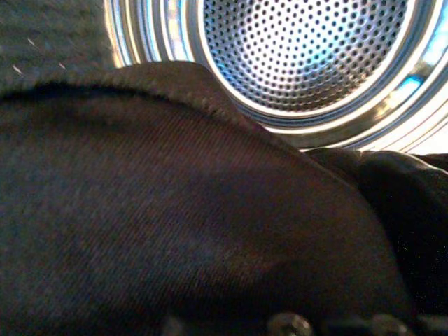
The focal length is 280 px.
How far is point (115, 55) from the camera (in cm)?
44.6
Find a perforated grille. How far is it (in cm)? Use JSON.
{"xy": [297, 55], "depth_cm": 45.8}
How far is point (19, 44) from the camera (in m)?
0.309
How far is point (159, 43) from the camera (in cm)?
47.0
